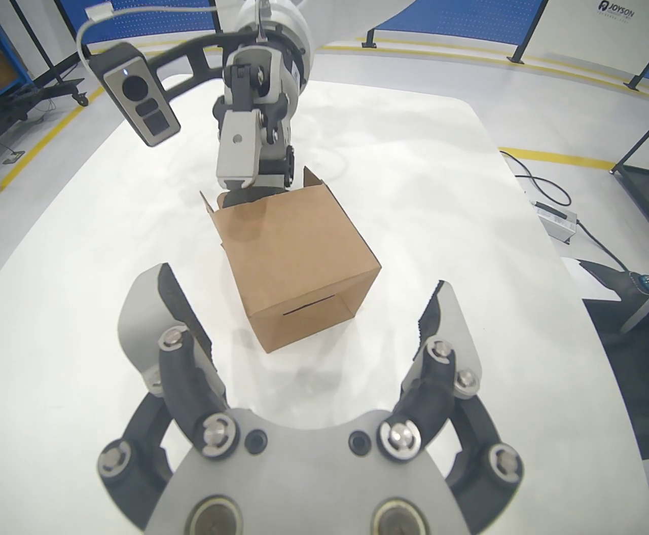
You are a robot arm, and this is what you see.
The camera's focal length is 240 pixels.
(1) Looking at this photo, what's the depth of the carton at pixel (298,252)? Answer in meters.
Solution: 0.149 meters
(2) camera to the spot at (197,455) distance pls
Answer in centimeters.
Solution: 5.3 centimeters
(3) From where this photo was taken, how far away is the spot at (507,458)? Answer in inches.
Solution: 2.3 inches
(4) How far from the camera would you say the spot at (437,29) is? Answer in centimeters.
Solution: 207.7 centimeters
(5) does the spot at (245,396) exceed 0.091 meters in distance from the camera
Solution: Yes
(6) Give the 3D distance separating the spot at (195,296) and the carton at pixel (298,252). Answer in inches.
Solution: 4.7 inches
